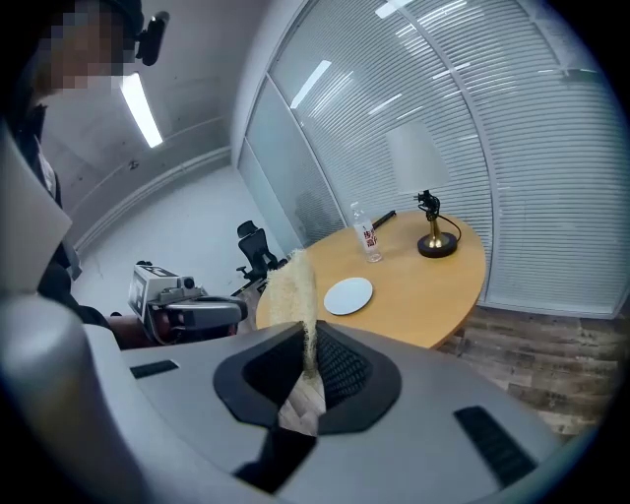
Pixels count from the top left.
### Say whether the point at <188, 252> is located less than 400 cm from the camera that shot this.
Yes

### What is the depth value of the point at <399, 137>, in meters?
Roughly 0.31 m from the viewpoint.

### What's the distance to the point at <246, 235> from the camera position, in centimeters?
Around 211 cm.

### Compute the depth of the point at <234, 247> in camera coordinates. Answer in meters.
Maybe 2.97 m.

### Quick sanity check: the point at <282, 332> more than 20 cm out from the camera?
No

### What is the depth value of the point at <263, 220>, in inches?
The camera is 129 in from the point at <263, 220>.

